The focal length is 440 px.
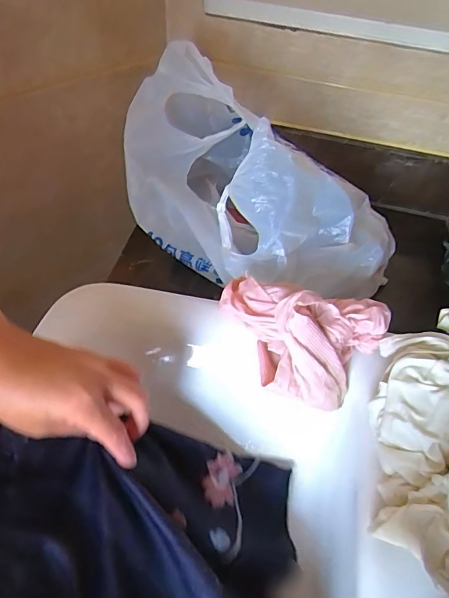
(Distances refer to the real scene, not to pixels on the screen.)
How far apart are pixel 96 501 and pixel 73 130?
540mm

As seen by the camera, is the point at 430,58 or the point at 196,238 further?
the point at 430,58

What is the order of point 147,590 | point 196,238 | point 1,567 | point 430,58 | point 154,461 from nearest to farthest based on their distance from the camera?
point 1,567 → point 147,590 → point 154,461 → point 196,238 → point 430,58

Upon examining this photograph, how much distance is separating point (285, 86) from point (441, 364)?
49.5 centimetres

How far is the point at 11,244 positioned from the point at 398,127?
0.648m

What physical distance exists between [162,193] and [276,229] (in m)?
0.190

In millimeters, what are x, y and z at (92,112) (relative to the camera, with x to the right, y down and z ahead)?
(-199, -281, 655)

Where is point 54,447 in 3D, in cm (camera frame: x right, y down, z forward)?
(-12.7, 11.1, 33.3)

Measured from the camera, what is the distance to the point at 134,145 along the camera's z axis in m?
0.555

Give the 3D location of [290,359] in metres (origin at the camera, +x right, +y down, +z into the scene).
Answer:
(0.056, 0.051, 0.370)

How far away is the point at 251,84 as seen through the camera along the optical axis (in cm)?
67.1

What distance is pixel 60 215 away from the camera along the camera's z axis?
2.376ft

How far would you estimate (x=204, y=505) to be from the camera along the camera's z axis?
38.4 cm

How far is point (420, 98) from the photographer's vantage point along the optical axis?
624 millimetres

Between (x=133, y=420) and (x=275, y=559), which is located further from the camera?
(x=275, y=559)

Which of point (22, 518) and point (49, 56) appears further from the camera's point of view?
point (49, 56)

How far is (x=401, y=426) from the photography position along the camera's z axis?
31.4 cm

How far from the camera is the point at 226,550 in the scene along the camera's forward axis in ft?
1.176

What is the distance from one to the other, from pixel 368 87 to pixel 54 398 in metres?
0.596

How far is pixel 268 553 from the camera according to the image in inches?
15.02

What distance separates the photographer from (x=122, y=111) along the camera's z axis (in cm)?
65.6

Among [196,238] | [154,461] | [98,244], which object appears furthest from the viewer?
[98,244]

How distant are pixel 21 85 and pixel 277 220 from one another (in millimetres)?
453
